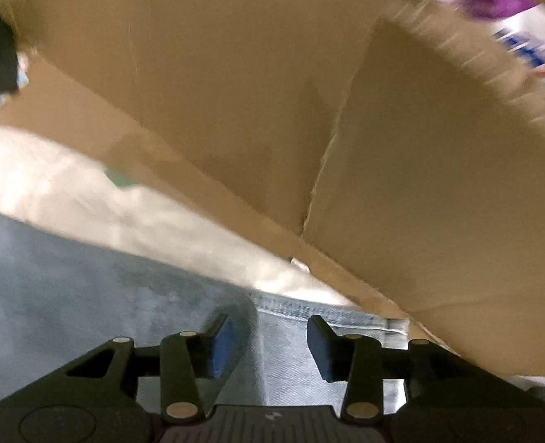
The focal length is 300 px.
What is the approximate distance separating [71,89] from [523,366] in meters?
0.61

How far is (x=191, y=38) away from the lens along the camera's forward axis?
6.99 inches

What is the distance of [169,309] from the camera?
8.38 inches

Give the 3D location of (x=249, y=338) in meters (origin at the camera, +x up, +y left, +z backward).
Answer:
(-0.084, 0.017, -0.210)

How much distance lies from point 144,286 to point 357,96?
0.19 metres

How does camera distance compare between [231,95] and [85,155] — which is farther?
[85,155]

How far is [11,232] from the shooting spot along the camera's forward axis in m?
0.20

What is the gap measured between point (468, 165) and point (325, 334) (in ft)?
0.29

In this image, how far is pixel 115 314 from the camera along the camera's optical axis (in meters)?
0.20

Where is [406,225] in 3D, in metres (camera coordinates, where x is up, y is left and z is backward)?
(-0.001, -0.075, -0.162)

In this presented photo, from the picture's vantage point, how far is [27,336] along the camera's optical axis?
0.17 meters

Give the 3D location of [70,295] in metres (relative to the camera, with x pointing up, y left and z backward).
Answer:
(-0.053, 0.156, -0.196)

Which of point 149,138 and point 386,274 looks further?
point 149,138

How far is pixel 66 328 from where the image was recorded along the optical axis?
0.18 metres

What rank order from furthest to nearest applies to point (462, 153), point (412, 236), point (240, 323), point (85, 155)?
point (85, 155), point (240, 323), point (412, 236), point (462, 153)

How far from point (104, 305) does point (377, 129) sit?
0.703 feet

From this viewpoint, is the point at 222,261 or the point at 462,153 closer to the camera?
the point at 462,153

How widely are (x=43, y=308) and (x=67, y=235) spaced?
0.225 feet

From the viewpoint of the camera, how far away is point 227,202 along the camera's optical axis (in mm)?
284

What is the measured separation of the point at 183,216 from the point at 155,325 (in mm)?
97

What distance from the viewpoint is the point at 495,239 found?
11.8 centimetres

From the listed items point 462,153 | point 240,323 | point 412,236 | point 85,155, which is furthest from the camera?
point 85,155

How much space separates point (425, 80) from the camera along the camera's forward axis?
0.10 m
